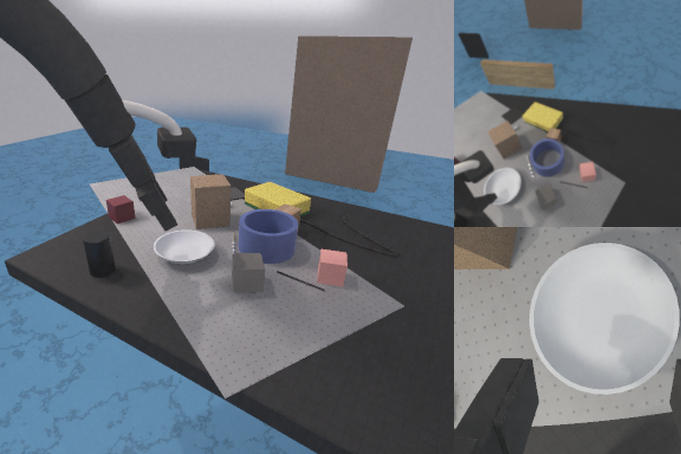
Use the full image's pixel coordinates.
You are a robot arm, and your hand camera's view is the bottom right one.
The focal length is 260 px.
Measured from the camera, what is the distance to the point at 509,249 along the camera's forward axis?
0.18 m

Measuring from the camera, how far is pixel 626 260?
152 mm

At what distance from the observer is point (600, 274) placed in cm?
16.5

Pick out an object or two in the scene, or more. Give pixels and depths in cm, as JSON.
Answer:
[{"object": "bowl", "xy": [604, 318], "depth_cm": 16.6}]

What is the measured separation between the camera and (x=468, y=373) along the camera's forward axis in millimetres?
205

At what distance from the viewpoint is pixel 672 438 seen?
158mm

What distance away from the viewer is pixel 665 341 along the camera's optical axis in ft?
0.47

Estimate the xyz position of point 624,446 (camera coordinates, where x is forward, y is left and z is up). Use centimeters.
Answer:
(16.8, -3.9, -7.5)

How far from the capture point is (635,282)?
15.8cm

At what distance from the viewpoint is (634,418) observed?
0.17 meters
